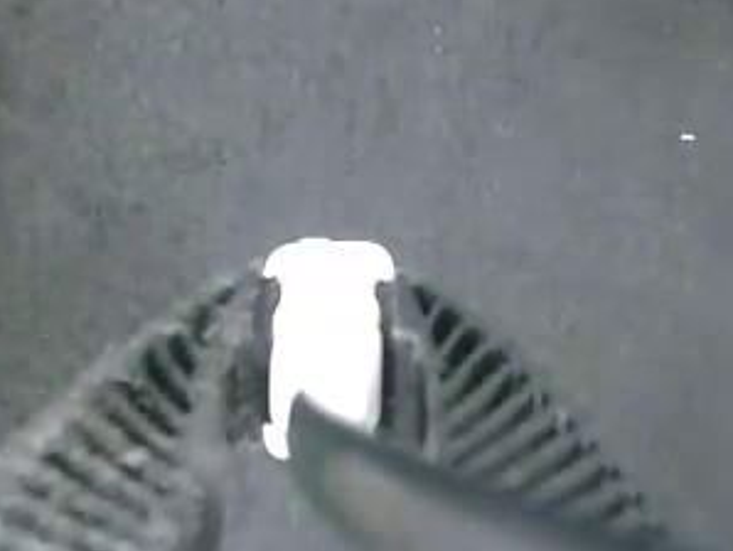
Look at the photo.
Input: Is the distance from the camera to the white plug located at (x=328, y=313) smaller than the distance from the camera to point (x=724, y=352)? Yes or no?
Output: Yes
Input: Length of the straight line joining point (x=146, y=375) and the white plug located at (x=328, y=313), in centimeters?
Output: 2.1 centimeters
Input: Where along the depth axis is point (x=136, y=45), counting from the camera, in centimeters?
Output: 20.9 centimeters
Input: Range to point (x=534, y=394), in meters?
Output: 0.108 meters
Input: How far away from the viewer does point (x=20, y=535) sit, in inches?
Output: 3.6 inches
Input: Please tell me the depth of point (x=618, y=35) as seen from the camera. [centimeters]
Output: 21.2 centimeters
